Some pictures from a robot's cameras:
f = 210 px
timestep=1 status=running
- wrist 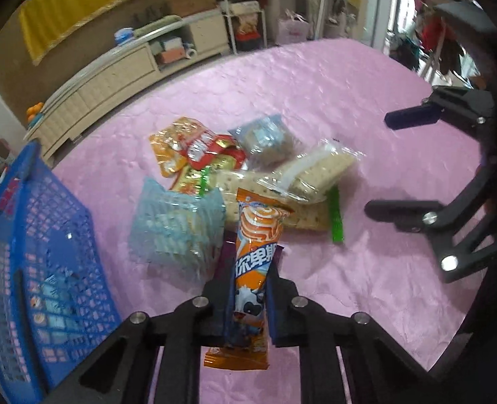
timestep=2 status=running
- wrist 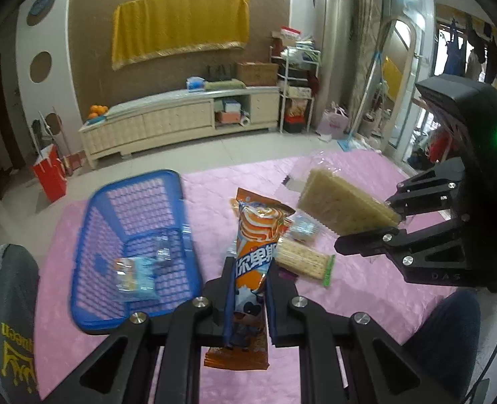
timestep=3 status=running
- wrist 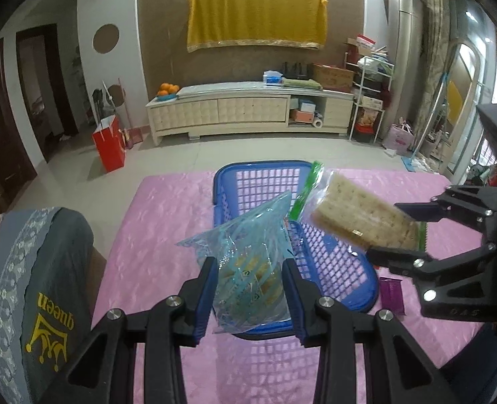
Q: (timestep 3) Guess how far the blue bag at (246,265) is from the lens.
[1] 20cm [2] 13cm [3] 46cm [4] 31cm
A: 2
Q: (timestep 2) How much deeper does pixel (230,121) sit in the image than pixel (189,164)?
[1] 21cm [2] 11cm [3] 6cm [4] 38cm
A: 1
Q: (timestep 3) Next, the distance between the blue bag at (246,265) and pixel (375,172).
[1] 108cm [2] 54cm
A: 2
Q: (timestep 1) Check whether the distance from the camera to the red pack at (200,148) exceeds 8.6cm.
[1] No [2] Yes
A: 2
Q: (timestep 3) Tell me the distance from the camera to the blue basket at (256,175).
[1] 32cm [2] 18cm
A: 1
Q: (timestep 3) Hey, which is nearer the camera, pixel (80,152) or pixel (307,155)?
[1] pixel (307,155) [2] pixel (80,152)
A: 1
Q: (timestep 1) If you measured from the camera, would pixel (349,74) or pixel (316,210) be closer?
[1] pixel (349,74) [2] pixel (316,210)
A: 2
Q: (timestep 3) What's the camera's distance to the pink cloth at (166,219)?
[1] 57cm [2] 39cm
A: 2
